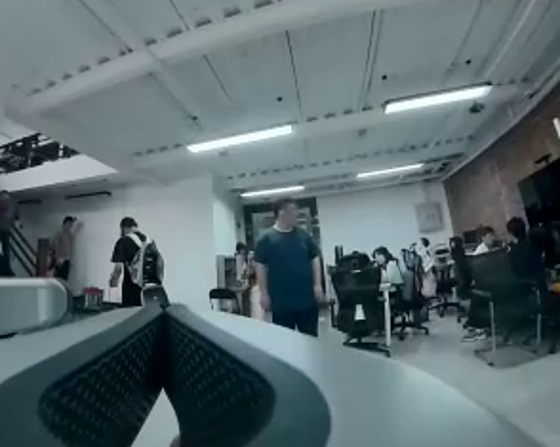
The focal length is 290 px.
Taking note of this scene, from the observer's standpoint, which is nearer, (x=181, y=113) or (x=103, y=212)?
(x=181, y=113)

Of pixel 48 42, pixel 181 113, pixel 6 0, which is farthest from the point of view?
pixel 181 113

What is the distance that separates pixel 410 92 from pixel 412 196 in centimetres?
371.1

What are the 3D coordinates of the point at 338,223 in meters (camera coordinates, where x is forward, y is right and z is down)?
(6.708, 1.281, 0.010)

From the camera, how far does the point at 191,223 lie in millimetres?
4897

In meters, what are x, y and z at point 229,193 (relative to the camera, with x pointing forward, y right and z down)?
(5.835, -1.001, -0.609)

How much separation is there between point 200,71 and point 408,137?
3880 mm

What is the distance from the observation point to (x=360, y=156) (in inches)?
220.41

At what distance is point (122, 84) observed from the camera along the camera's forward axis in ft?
7.640

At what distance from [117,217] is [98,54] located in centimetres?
379.1

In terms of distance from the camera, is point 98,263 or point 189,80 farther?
point 98,263

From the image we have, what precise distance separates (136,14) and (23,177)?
5.214 metres

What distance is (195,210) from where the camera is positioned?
4927mm

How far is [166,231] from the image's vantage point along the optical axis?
4.886 metres

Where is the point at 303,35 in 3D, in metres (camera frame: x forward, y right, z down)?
(2.189, 0.294, -1.546)

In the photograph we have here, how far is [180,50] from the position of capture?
185.9cm

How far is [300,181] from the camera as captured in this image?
19.179 ft

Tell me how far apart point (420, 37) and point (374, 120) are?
1.420 metres

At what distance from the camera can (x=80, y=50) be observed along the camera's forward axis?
172.8 centimetres

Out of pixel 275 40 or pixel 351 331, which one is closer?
pixel 275 40

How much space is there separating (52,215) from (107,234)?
1.642 meters

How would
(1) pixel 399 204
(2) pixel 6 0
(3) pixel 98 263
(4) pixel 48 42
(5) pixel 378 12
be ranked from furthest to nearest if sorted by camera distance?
(1) pixel 399 204, (3) pixel 98 263, (5) pixel 378 12, (4) pixel 48 42, (2) pixel 6 0

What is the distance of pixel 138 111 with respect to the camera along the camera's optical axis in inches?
113.06
